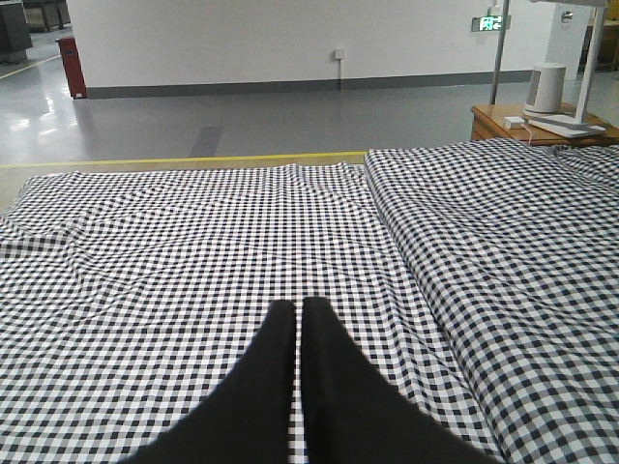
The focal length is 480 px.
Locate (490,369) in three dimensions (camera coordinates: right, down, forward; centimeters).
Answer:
(25.3, 20.8, 63.7)

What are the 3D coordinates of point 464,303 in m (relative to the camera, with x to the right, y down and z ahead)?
(0.258, 0.141, 0.746)

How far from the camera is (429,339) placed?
77.1cm

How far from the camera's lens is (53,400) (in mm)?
683

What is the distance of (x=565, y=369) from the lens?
0.59 m

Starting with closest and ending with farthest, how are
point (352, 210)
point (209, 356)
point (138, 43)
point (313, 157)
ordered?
point (209, 356) → point (352, 210) → point (313, 157) → point (138, 43)

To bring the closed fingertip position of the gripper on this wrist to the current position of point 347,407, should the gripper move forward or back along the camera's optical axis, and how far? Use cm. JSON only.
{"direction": "back", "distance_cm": 4.9}

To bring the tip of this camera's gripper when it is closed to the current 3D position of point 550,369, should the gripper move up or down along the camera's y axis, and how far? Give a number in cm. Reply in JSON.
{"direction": "down", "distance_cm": 16.5}

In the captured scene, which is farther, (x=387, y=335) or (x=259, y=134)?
(x=259, y=134)

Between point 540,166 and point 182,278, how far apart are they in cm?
87.9

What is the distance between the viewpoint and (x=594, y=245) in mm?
844

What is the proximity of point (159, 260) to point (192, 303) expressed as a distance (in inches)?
7.20

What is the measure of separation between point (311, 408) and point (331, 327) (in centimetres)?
1.6

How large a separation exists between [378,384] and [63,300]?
94.9cm

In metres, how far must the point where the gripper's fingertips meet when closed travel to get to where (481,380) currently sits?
0.61

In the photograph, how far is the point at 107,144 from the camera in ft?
11.26

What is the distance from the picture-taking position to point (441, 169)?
123.7 centimetres

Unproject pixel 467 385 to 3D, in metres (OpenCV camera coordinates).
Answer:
(0.236, 0.242, 0.674)

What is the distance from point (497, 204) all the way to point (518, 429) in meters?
0.58

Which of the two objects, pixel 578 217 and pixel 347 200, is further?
pixel 347 200

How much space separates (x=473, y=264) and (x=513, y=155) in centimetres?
54.3

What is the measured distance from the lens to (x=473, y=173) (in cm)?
118.5

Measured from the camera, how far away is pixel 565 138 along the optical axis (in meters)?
1.62

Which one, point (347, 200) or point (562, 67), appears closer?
point (347, 200)

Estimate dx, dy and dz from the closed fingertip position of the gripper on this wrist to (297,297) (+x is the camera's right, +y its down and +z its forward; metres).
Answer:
(-0.002, 0.128, 0.769)

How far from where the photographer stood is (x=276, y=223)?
3.762ft

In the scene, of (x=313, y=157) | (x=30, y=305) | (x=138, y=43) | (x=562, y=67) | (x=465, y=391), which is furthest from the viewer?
(x=138, y=43)
